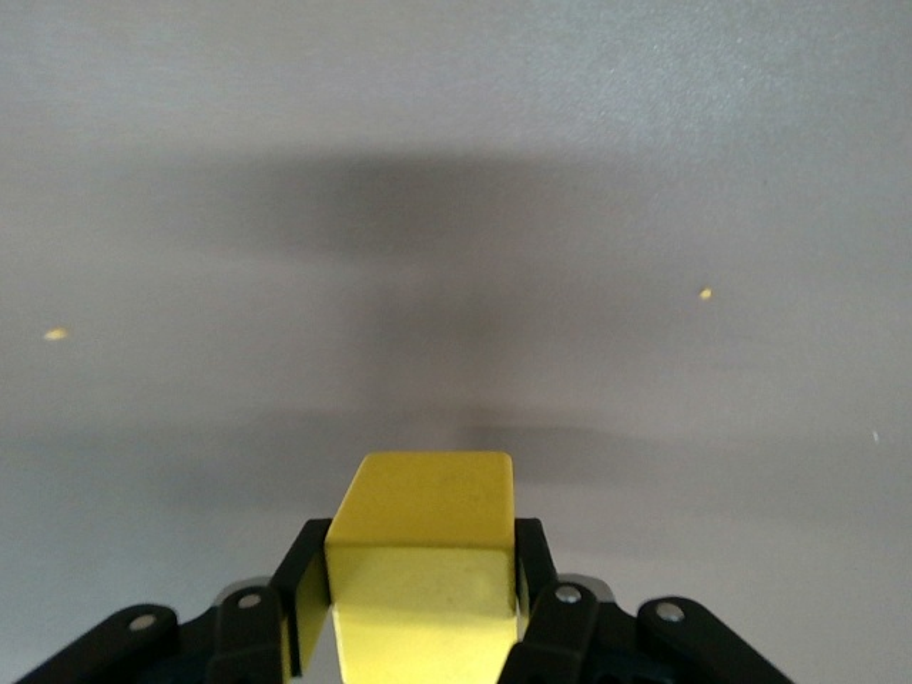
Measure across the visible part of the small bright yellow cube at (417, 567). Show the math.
Real size ~ 4.6 cm
Edge pixels: (327, 567), (513, 567)
Size in pixels = 513 - 327 = 186 px
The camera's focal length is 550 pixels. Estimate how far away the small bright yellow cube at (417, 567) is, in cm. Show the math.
Distance from the camera = focal length * real size / size in pixels = 550 * 4.6 / 186 = 13.6 cm
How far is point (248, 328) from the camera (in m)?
0.21
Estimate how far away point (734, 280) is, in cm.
18.1
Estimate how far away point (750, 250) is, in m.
0.18
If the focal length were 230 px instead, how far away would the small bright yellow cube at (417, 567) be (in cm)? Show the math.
Distance from the camera = focal length * real size / size in pixels = 230 * 4.6 / 186 = 5.7 cm
